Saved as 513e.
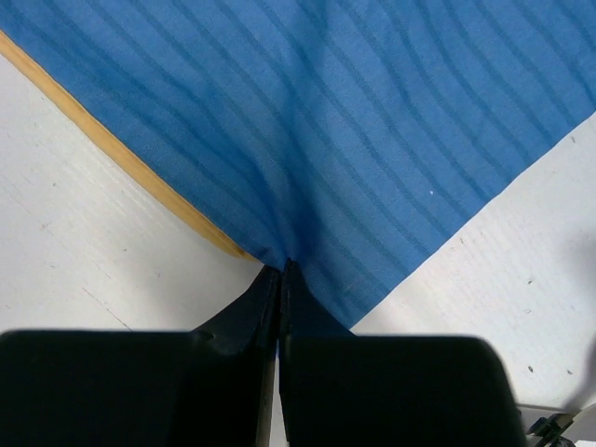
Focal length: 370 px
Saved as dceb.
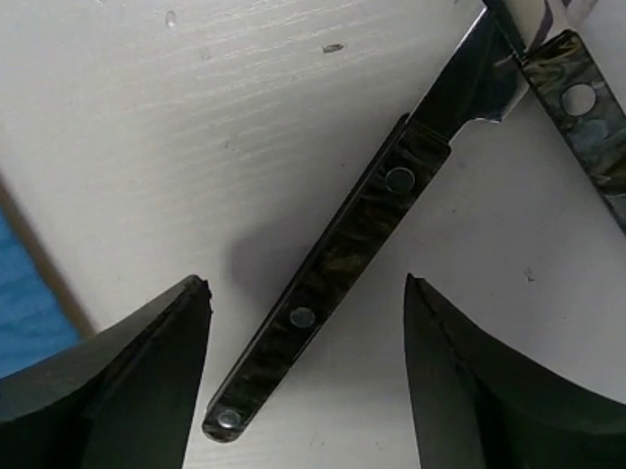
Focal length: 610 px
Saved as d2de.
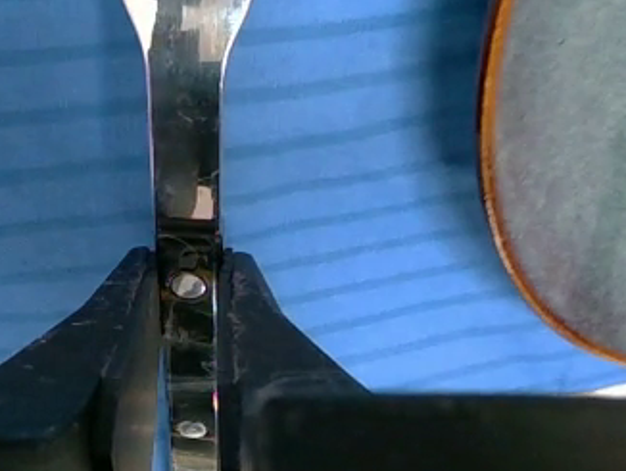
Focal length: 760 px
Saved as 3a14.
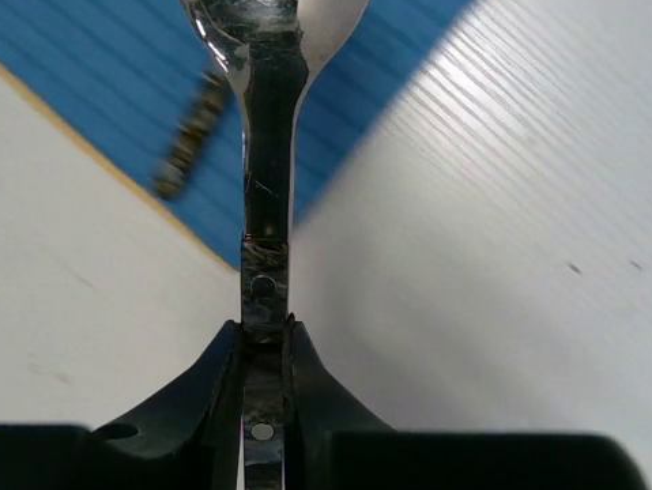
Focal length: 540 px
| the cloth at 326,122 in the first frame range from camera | 0.148 metres |
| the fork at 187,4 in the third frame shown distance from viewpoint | 0.107 metres |
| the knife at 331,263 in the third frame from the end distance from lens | 0.147 metres |
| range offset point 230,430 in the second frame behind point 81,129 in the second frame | 0.037 metres |
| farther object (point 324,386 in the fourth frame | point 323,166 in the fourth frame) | point 323,166 in the fourth frame |
